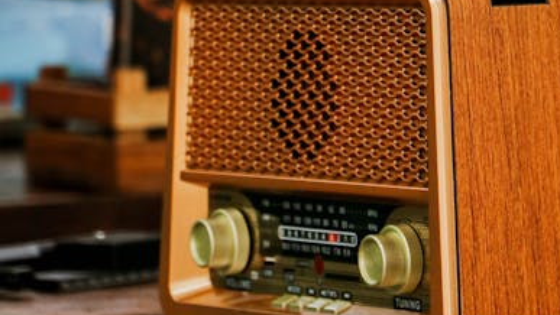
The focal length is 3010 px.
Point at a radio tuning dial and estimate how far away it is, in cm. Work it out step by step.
Pixel: (392, 257)
Opposite edges: (389, 289), (395, 223)
Apparent span = sqrt((395 - 389)**2 + (289 - 223)**2) = 66 px
Actual span ~ 2.1 cm
Distance = focal length * actual span / apparent span = 3010 * 2.1 / 66 = 95.8 cm
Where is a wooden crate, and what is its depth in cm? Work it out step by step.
Pixel: (96, 132)
Opposite edges: (29, 123), (165, 140)
Apparent span = sqrt((165 - 29)**2 + (140 - 123)**2) = 137 px
Actual span ~ 6.3 cm
Distance = focal length * actual span / apparent span = 3010 * 6.3 / 137 = 138.4 cm
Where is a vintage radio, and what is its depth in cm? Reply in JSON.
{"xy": [400, 152], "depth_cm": 97.1}
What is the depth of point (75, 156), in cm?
140.0
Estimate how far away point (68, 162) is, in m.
1.406
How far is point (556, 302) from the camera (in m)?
0.964
